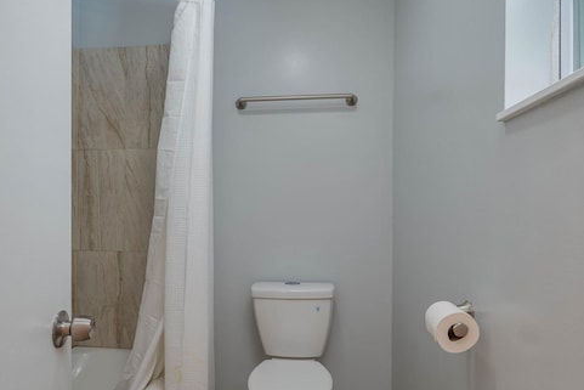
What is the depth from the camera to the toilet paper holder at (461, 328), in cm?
80.4
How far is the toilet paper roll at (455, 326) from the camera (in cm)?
80.2
